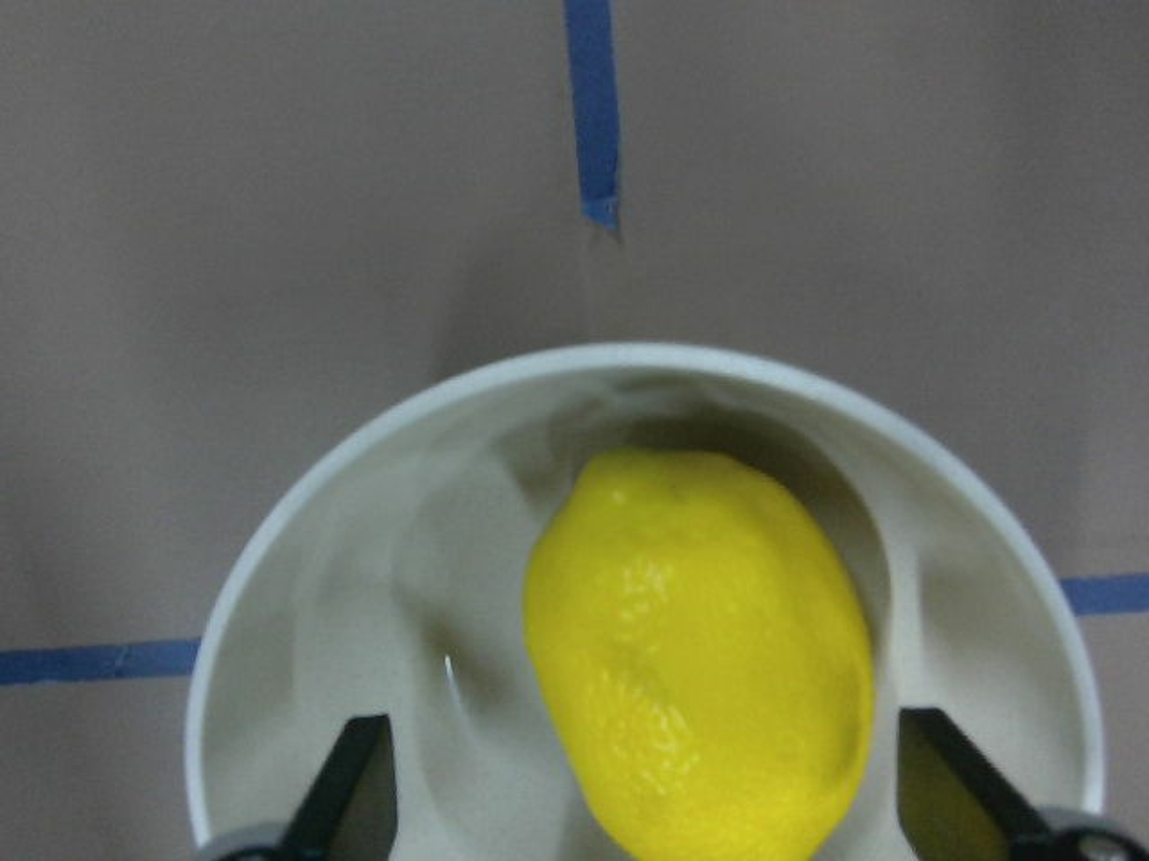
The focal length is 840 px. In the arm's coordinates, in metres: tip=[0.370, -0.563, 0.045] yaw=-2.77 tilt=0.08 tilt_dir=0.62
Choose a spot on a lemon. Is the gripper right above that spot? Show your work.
Lemon: pixel (701, 655)
Where the gripper would land: (639, 730)
Offset right in the image ≈ 0.011 m
Offset up in the image ≈ 0.018 m
Image right, in the arm's axes = (cos(yaw), sin(yaw)) = (cos(-2.77), sin(-2.77)) = (-0.932, -0.363)
Image up, in the arm's axes = (-sin(yaw), cos(yaw)) = (0.363, -0.932)
Move = offset right · image right + offset up · image up = 0.011 · (-0.932, -0.363) + 0.018 · (0.363, -0.932) = (-0.004, -0.021) m
Target = tip + move = (0.370, -0.563) + (-0.004, -0.021) = (0.366, -0.584) m
Distance to move = √((-0.004)² + (-0.021)²) = 0.021 m
Lined up (within 0.02 m)? 0.021 ≥ 0.02, so no
